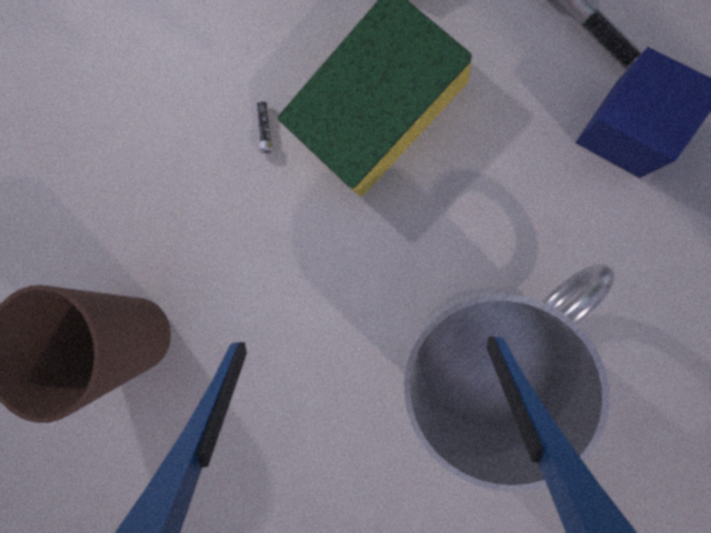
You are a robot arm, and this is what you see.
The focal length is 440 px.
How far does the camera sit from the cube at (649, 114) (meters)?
Approx. 0.233 meters

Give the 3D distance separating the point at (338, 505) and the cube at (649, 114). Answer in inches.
Approx. 12.1 inches

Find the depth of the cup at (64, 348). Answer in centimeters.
Approx. 31.1 centimeters

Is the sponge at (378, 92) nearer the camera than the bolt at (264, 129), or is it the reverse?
The sponge

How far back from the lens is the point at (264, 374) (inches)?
Approx. 12.6 inches

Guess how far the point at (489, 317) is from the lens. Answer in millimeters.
Approx. 287 millimeters

